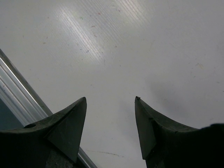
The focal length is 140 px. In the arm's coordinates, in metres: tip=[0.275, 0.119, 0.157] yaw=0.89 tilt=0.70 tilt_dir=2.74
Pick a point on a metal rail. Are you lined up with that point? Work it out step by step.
Metal rail: at (21, 88)
Spot straight below the gripper: (128, 77)
Offset right in the image ≈ -0.279 m
Offset up in the image ≈ -0.037 m
Image right, in the arm's axes = (cos(yaw), sin(yaw)) = (cos(0.89), sin(0.89)) = (0.629, 0.777)
Image up, in the arm's axes = (-sin(yaw), cos(yaw)) = (-0.777, 0.629)
Move = offset right * image right + offset up * image up = -0.279 * (0.629, 0.777) + (-0.037) * (-0.777, 0.629) = (-0.147, -0.240) m
Target = tip + move = (0.275, 0.119) + (-0.147, -0.240) = (0.128, -0.121) m
Distance to move = sqrt((-0.147)^2 + (-0.240)^2) = 0.281 m
Lined up (within 0.02 m)? 0.281 >= 0.02, so no
